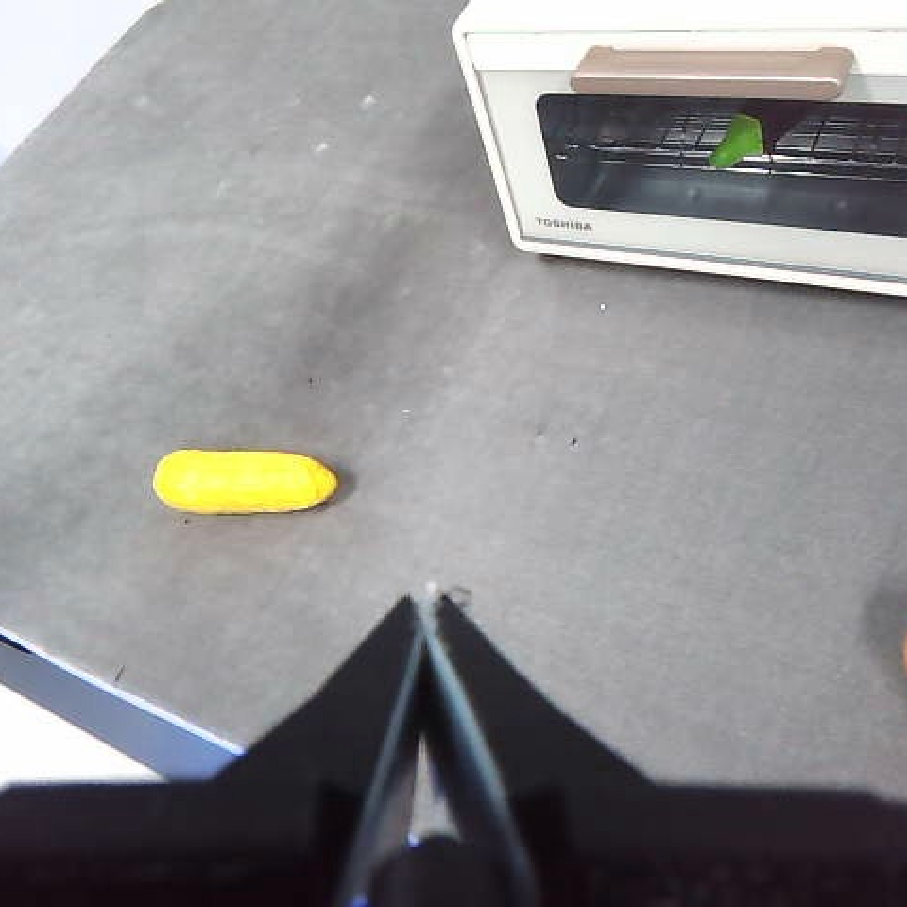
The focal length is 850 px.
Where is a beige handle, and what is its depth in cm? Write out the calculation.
Position in the image: (675, 74)
Edges: (575, 73), (847, 73)
Span in pixels = 847 - 575 = 272 px
Actual span ≈ 12.9 cm
Depth = focal length * actual span / span in pixels = 850 * 12.9 / 272 = 40.3 cm
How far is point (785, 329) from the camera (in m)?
0.55
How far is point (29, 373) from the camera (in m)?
0.75
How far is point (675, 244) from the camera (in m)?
0.56
